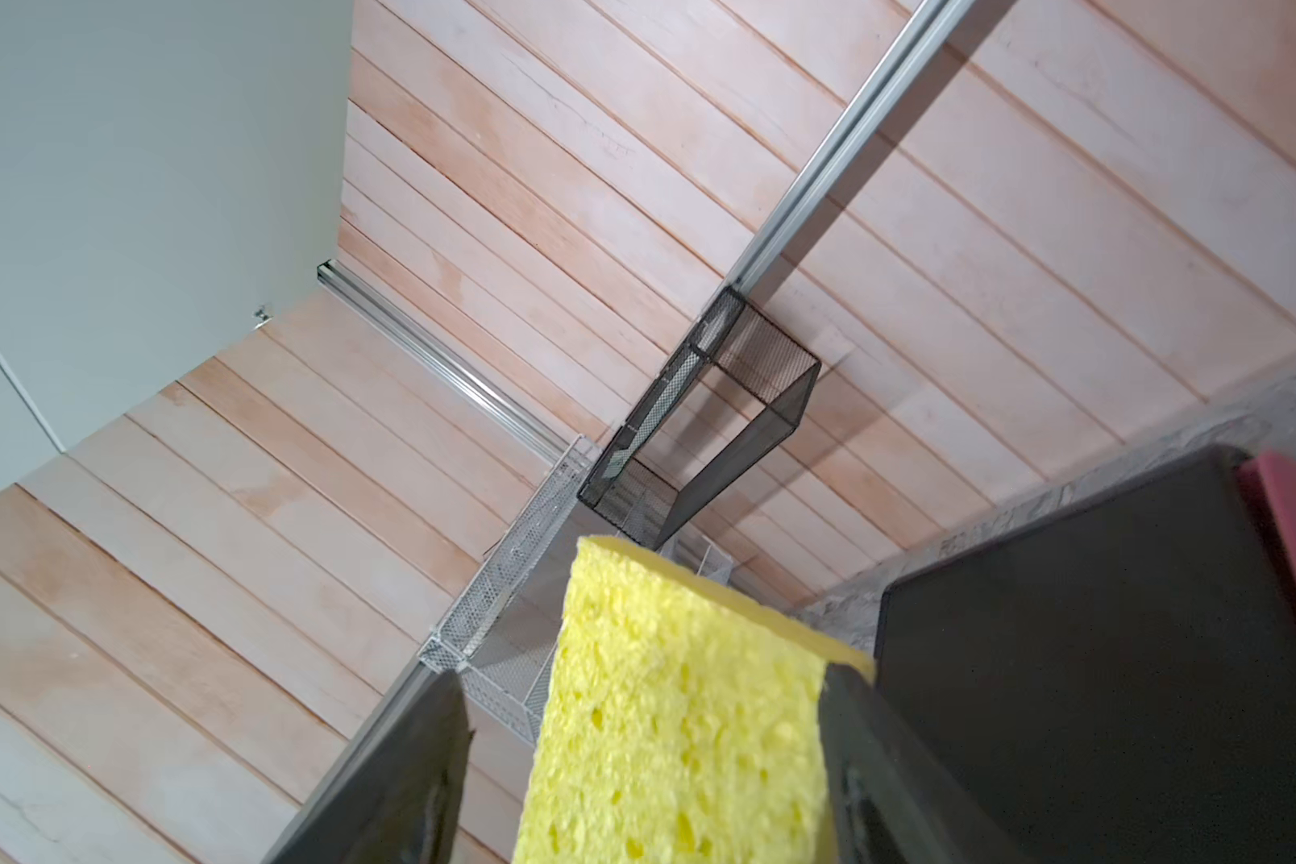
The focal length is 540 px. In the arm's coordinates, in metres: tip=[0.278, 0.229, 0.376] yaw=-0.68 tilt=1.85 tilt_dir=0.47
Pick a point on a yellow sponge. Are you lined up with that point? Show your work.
Yellow sponge: at (678, 711)
Going straight down, the gripper lands at: (775, 796)
Error right in the image ≈ -0.007 m
Error up in the image ≈ 0.021 m
Image right, in the arm's axes = (cos(yaw), sin(yaw)) = (cos(-0.68), sin(-0.68)) = (0.778, -0.629)
Image up, in the arm's axes = (-sin(yaw), cos(yaw)) = (0.629, 0.778)
Move = error right × image right + error up × image up = -0.007 × (0.778, -0.629) + 0.021 × (0.629, 0.778) = (0.008, 0.021) m
Goal = tip + move = (0.278, 0.229) + (0.008, 0.021) = (0.286, 0.250) m
Length of the move = √(0.008² + 0.021²) = 0.022 m
Lined up (within 0.02 m)? 0.022 ≥ 0.02, so no
